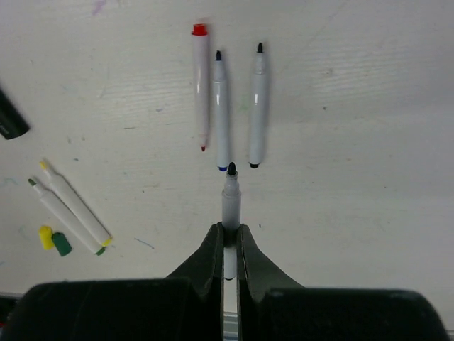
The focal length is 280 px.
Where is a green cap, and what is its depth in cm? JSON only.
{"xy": [59, 238], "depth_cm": 32.3}
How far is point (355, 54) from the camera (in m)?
0.162
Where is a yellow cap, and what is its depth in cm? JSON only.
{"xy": [45, 230], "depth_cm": 32.1}
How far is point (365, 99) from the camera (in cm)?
17.5
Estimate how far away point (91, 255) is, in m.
0.343
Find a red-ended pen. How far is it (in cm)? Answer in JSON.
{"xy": [201, 42], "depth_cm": 16.7}
